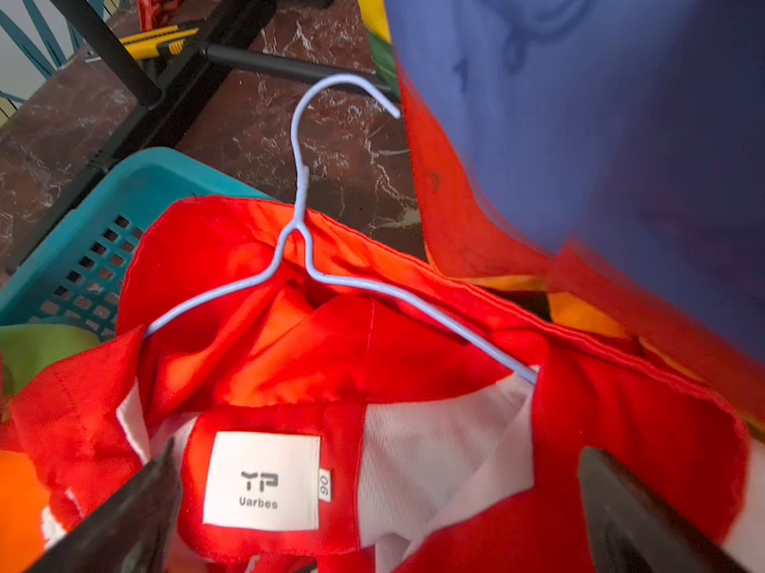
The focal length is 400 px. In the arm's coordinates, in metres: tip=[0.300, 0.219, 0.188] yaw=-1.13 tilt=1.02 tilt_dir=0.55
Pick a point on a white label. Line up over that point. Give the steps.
White label: pixel (262, 487)
Going straight down, the gripper lands at: (408, 482)
Error right in the image ≈ -0.055 m
Error up in the image ≈ -0.002 m
Image right, in the arm's axes = (cos(yaw), sin(yaw)) = (cos(-1.13), sin(-1.13)) = (0.427, -0.904)
Image up, in the arm's axes = (-sin(yaw), cos(yaw)) = (0.904, 0.427)
Move = error right · image right + error up · image up = -0.055 · (0.427, -0.904) + (-0.002) · (0.904, 0.427) = (-0.025, 0.049) m
New position = tip + move = (0.300, 0.219) + (-0.025, 0.049) = (0.275, 0.268) m
Length of the move = √((-0.025)² + 0.049²) = 0.055 m
Lined up already (within 0.02 m)? 0.055 ≥ 0.02, so no
